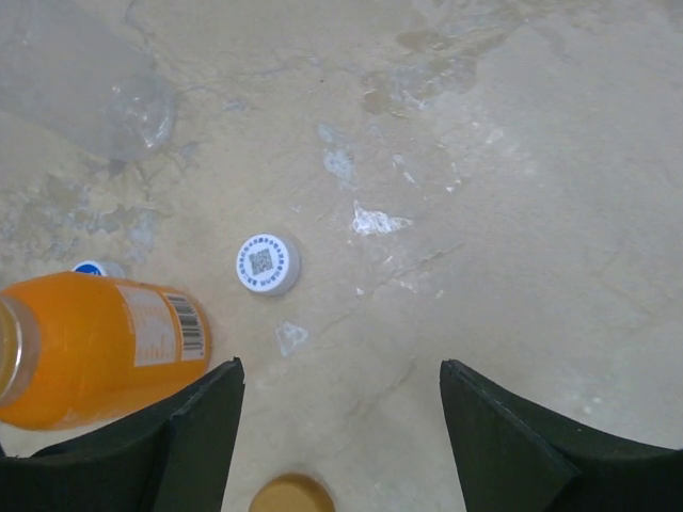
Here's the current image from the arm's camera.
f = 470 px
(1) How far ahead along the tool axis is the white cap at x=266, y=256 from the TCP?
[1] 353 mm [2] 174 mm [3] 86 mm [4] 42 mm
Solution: [3] 86 mm
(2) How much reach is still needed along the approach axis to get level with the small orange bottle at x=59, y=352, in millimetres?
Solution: 16 mm
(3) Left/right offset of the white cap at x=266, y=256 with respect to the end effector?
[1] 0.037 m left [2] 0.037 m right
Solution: [1] 0.037 m left
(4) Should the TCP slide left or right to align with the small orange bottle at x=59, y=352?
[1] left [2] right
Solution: [1] left
